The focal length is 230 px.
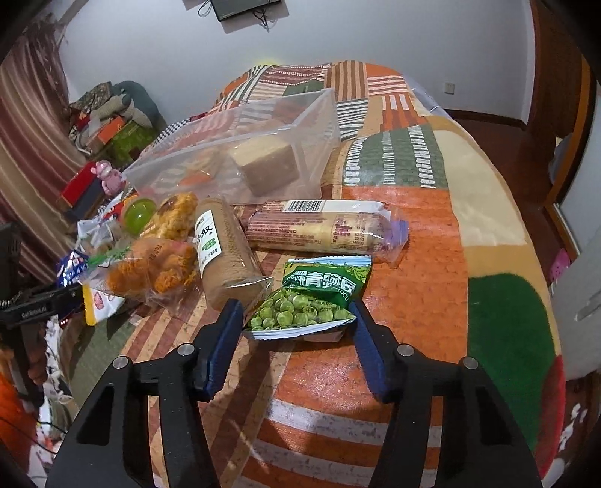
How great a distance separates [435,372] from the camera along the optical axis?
0.062 m

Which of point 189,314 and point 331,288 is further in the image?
point 189,314

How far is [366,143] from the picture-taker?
237 mm

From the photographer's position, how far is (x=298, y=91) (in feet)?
1.699

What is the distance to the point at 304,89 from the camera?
1.697ft

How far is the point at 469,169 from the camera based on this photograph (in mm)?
175

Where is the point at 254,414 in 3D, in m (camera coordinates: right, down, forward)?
(-0.020, 0.085, 0.096)

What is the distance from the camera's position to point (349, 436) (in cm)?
8.0

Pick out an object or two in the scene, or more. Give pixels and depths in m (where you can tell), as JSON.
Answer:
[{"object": "green pea packet", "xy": [319, 296], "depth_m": 0.121}, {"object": "clear plastic box", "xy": [262, 123]}, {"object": "brown biscuit tube", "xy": [221, 255], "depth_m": 0.141}, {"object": "long wrapped roll", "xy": [322, 229], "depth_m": 0.152}]

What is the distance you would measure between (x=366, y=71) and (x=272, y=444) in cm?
75.0

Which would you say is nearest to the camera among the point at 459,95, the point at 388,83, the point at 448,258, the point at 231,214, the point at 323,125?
the point at 448,258

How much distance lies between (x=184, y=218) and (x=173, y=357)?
0.176 meters

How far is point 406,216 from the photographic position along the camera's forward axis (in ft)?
0.547

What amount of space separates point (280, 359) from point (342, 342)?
0.114 ft

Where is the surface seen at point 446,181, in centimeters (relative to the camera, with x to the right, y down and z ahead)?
(14.2, -6.3, 17.5)

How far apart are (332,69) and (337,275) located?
0.688 m

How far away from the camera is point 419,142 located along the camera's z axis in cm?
20.6

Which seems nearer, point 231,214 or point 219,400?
point 219,400
